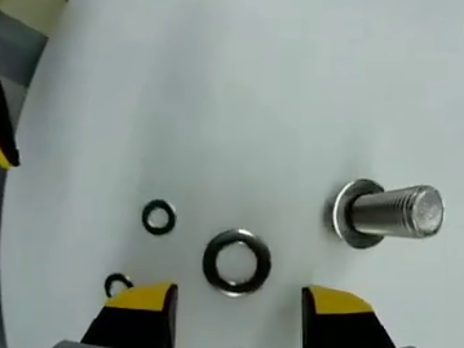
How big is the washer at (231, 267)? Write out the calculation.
True size ≈ 3.5 cm
Edge pixels: (213, 286), (260, 239)
Size in the image = √((260 − 213)² + (286 − 239)²) = 66 px
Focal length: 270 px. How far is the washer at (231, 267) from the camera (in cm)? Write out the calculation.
Depth = focal length × true size / size in the image = 270 × 3.5 / 66 = 14.3 cm
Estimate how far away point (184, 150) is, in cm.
14.7
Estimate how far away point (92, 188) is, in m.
0.14
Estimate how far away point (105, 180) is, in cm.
14.5
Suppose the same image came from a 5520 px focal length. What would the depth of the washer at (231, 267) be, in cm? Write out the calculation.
Depth = focal length × true size / size in the image = 5520 × 3.5 / 66 = 292.7 cm
